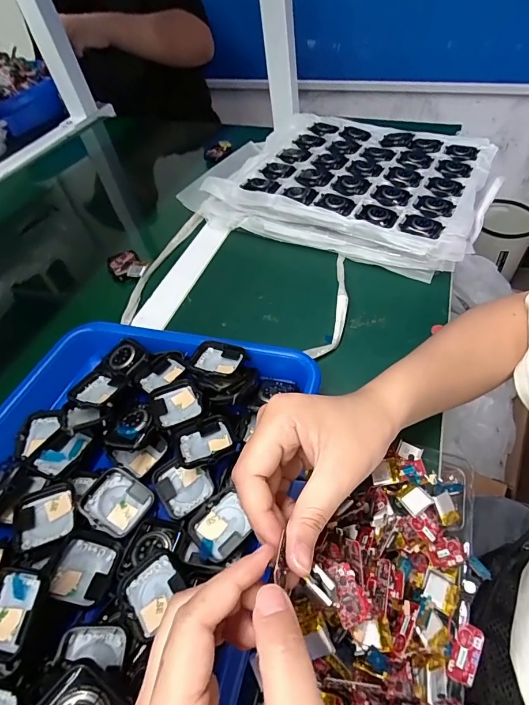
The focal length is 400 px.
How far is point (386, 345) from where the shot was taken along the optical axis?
0.387 metres

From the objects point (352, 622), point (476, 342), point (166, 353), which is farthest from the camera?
point (166, 353)

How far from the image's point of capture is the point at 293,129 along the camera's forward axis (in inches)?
23.68

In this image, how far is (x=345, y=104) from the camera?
987 mm

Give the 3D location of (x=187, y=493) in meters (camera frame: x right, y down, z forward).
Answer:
(-0.052, 0.103, 0.302)

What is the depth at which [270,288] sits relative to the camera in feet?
1.509

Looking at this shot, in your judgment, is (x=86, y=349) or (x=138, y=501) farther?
(x=86, y=349)

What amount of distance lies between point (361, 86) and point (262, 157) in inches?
22.66

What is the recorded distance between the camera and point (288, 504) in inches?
9.48

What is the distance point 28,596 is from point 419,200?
1.634 feet

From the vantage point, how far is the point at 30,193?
2.737 ft

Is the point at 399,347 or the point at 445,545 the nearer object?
the point at 445,545

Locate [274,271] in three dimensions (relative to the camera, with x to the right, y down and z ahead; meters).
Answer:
(0.018, -0.099, 0.482)

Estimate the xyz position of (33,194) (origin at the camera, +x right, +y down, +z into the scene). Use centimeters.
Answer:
(-43.4, -30.7, 84.0)

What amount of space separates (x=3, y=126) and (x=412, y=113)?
2.854 feet

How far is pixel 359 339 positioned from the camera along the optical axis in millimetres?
393

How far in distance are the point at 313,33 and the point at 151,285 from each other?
820 millimetres

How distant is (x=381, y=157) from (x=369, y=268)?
18.2cm

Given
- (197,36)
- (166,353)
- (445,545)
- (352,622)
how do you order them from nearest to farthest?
(352,622), (445,545), (166,353), (197,36)

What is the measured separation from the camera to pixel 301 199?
1.586ft

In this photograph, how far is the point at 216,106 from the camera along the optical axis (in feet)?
3.699

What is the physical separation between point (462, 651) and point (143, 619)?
0.616ft

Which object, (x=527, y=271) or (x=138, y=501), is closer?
(x=138, y=501)
